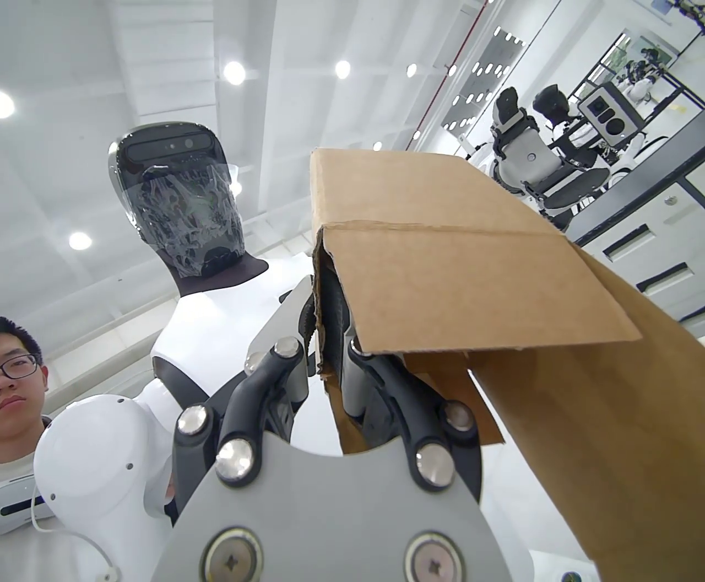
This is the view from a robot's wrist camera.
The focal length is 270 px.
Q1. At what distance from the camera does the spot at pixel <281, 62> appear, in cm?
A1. 329 cm

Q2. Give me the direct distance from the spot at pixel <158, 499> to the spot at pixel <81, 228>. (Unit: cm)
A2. 394 cm

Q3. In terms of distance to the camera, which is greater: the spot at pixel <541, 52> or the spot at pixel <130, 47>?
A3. the spot at pixel <541, 52>

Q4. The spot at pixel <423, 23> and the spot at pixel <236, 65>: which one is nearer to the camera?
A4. the spot at pixel <236, 65>

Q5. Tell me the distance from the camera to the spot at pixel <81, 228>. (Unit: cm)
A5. 287 cm

